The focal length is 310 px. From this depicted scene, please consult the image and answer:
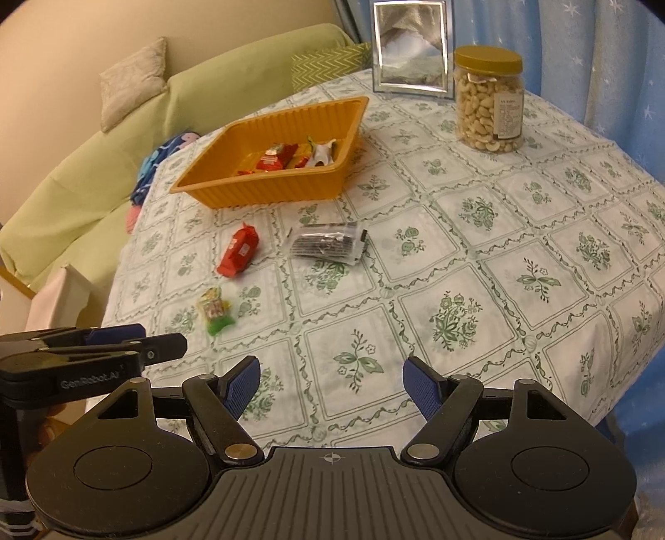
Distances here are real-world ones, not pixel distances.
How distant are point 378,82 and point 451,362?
561mm

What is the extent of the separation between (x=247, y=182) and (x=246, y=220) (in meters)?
0.055

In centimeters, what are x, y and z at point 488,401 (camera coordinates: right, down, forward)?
(4.6, 3.4, 8.0)

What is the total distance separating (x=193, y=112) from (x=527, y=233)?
1.531 meters

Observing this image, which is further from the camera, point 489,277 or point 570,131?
point 570,131

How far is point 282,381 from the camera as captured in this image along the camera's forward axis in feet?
0.821

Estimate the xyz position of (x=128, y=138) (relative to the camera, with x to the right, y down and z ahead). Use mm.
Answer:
(-1060, -776, 1225)

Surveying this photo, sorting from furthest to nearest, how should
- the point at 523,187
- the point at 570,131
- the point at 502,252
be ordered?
1. the point at 570,131
2. the point at 523,187
3. the point at 502,252

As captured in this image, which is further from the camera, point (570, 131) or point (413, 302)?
point (570, 131)

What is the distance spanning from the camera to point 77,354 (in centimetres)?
12.6

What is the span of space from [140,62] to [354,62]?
114.2cm

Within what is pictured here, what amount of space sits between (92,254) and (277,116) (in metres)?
1.432

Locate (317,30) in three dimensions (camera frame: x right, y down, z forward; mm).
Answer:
(-73, -1268, 1151)

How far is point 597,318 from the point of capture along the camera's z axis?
0.189 metres

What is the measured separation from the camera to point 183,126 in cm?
127.0

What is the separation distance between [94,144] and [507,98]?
186.3 centimetres

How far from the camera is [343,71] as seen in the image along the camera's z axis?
39.63 inches

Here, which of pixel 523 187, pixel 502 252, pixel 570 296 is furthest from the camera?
pixel 523 187

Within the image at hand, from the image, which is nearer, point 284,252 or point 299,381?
point 299,381

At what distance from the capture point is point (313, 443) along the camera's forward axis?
0.695 ft

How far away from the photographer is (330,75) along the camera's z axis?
103.3 cm

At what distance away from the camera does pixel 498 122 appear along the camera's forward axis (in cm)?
32.2

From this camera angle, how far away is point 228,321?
0.991 feet
